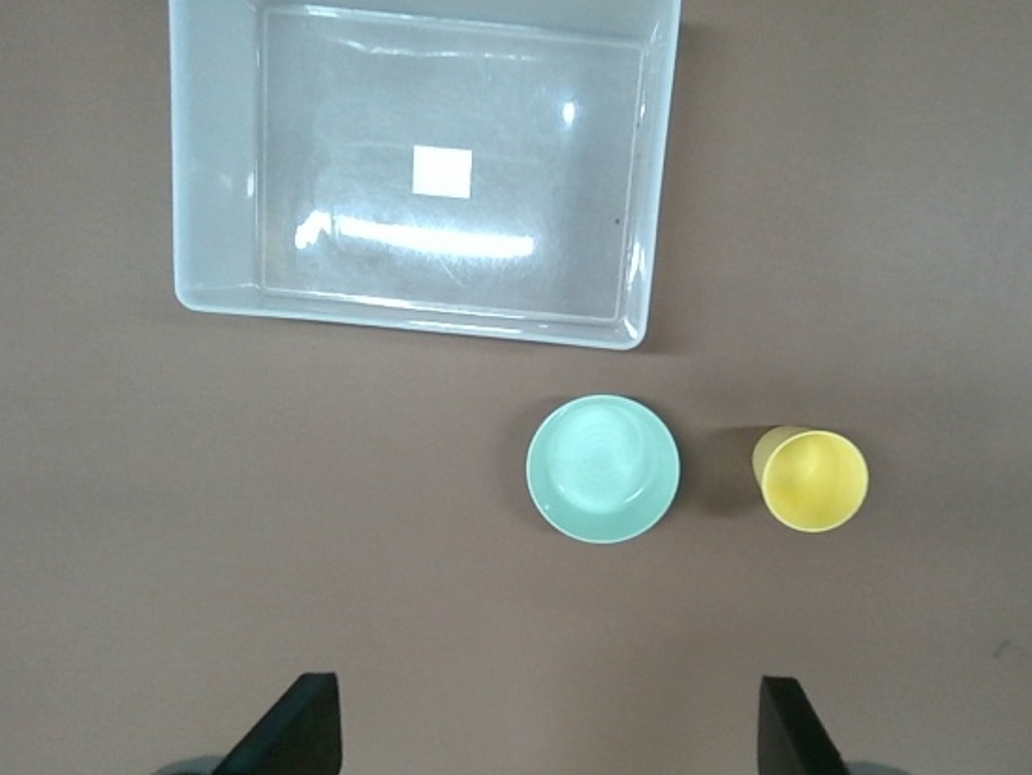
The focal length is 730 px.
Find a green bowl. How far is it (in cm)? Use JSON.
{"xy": [602, 461], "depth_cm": 61.7}
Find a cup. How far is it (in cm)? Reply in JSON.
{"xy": [811, 474], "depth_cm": 59.0}
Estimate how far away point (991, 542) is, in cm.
63.3
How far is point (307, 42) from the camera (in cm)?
54.8
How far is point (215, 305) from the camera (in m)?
0.501
